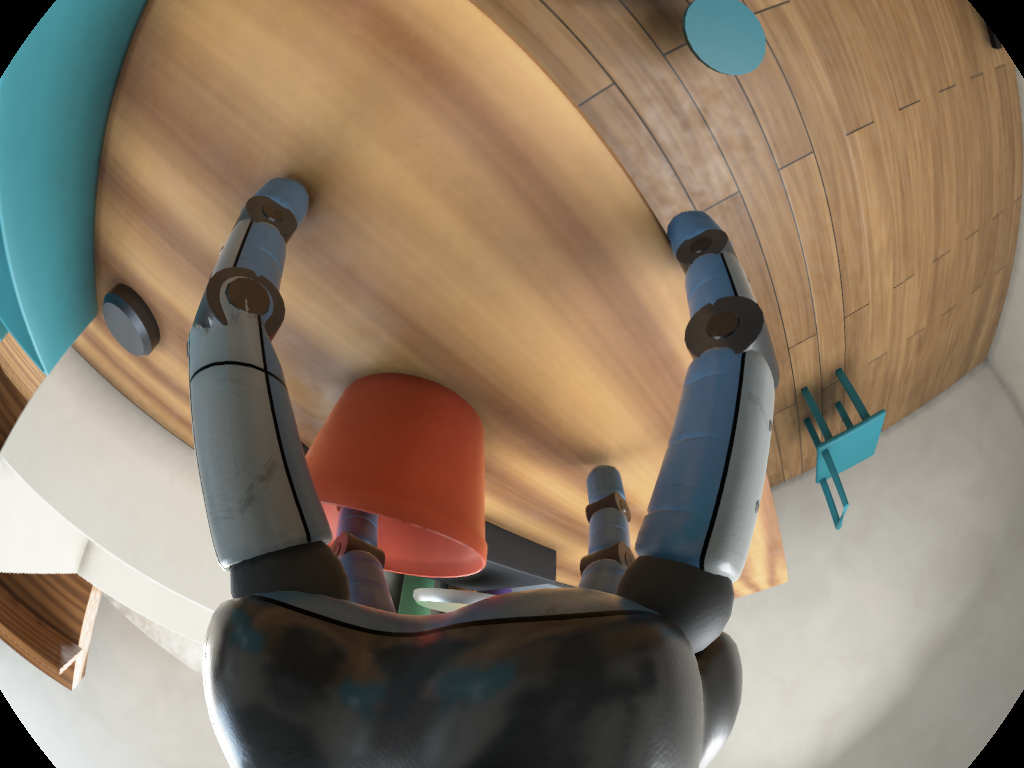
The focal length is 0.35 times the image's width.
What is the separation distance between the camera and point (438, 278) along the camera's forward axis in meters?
0.11

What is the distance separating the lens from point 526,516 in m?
0.25

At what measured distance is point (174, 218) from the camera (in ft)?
0.29

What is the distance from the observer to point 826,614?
3.505 ft

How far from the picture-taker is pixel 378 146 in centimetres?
8.1

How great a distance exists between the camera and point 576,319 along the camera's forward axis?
12.3 centimetres

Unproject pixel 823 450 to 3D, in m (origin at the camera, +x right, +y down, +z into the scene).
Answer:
(1.106, 0.236, 0.923)

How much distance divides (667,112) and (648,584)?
855 mm

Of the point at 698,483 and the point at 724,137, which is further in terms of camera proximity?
the point at 724,137

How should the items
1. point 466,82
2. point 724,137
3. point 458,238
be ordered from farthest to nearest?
1. point 724,137
2. point 458,238
3. point 466,82

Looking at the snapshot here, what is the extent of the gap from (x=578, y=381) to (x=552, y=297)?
4.2 cm

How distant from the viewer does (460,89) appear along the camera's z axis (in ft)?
0.23

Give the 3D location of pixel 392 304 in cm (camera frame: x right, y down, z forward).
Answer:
(-4.3, -2.8, 12.2)

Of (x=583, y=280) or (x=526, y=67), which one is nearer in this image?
(x=526, y=67)

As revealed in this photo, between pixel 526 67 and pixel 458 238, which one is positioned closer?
pixel 526 67

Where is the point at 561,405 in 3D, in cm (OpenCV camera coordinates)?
(2.2, 0.9, 15.6)

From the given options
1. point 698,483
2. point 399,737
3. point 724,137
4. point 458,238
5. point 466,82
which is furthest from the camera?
point 724,137

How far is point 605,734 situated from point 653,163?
87.5cm

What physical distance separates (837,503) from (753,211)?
178.5 cm

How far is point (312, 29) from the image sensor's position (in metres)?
0.05

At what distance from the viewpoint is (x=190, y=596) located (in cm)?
17.4

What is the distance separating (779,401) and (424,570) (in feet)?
5.00

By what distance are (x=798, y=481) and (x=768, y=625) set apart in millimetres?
860
